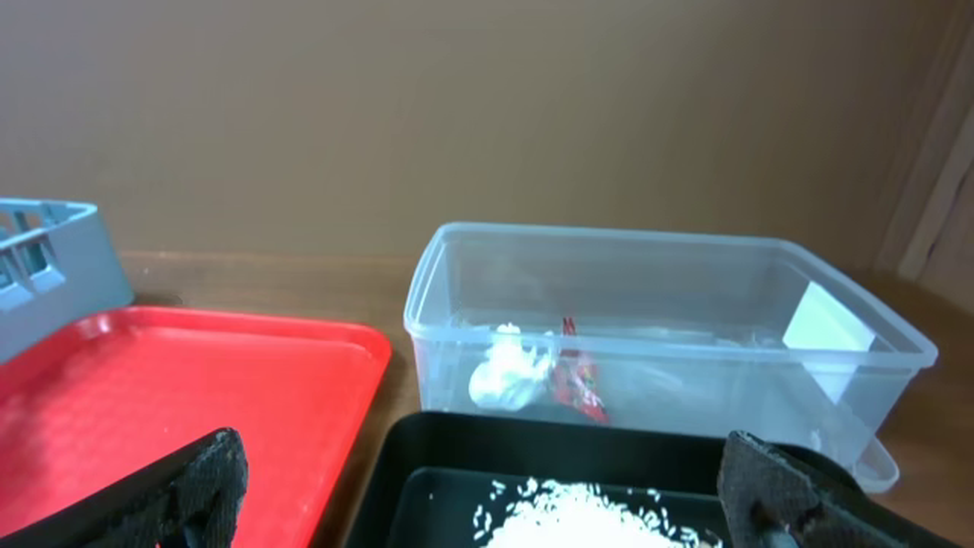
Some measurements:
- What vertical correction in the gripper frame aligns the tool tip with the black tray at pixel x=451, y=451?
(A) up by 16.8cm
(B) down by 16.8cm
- (B)
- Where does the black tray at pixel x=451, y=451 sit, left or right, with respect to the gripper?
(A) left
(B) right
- (A)
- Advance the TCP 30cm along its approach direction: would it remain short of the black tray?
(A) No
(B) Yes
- (A)
